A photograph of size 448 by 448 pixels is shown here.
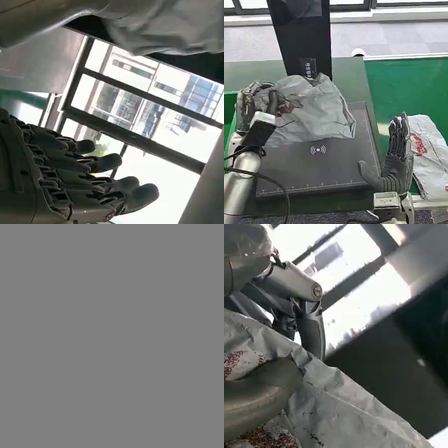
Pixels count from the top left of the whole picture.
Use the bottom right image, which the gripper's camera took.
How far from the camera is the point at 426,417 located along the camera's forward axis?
0.261m

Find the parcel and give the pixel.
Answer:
(336, 415)

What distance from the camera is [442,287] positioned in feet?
0.866

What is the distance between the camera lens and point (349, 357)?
0.868 ft

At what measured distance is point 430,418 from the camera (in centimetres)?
26.1
